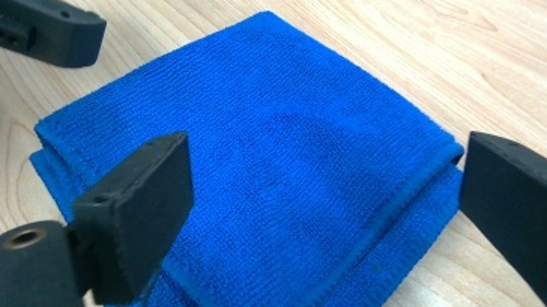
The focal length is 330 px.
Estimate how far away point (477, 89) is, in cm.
20.1
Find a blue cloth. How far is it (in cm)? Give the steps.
Location: (326, 175)
Edge pixels: (159, 275), (340, 55)
Size in the image = sqrt((340 - 159)**2 + (275 - 55)**2) = 285 px
Physical size ~ 13.0 cm
Depth = focal length * physical size / size in the image = 330 * 13.0 / 285 = 15.1 cm
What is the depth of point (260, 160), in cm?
15.0
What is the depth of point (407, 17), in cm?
24.3
